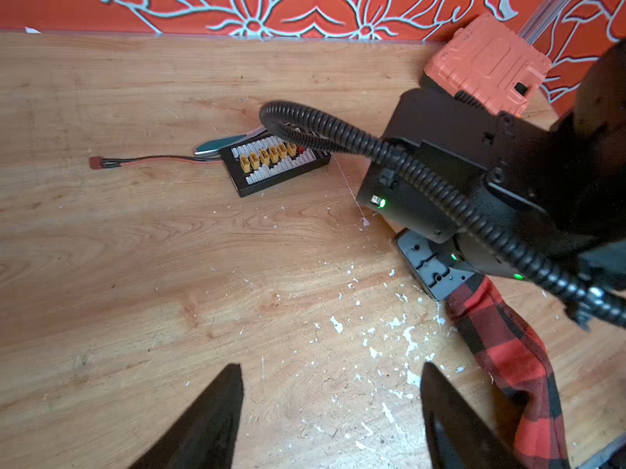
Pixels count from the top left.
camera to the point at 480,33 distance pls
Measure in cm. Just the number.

51.2

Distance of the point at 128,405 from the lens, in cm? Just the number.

26.7

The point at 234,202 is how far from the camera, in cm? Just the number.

35.7

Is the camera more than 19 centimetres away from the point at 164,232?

yes

